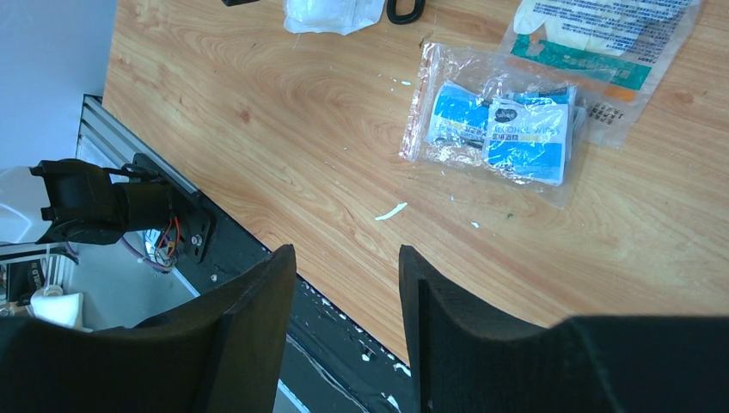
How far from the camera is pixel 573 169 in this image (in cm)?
23.8

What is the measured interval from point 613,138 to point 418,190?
0.444 ft

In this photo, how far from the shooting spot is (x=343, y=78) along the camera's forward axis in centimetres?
33.4

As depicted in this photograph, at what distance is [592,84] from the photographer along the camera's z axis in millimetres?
218

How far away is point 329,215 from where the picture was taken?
0.352 meters

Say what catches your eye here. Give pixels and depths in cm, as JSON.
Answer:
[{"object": "white printed packet", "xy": [602, 34], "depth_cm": 21.8}]

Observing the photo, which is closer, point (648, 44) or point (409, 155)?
point (648, 44)

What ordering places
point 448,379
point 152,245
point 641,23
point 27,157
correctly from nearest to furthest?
point 448,379 < point 641,23 < point 152,245 < point 27,157

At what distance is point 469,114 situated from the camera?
258 mm

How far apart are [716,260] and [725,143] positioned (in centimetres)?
6.4

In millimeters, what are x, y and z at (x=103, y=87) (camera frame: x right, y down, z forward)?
(-454, -206, 645)

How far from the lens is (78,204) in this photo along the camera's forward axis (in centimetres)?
37.7

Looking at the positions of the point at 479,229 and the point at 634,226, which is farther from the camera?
the point at 479,229

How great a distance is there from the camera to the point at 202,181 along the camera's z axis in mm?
463

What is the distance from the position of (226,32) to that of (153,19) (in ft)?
0.542

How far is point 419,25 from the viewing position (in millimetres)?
290

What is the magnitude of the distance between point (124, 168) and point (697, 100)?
1.950ft

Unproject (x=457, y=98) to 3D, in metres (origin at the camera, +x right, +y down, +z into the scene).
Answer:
(0.069, -0.075, 0.262)
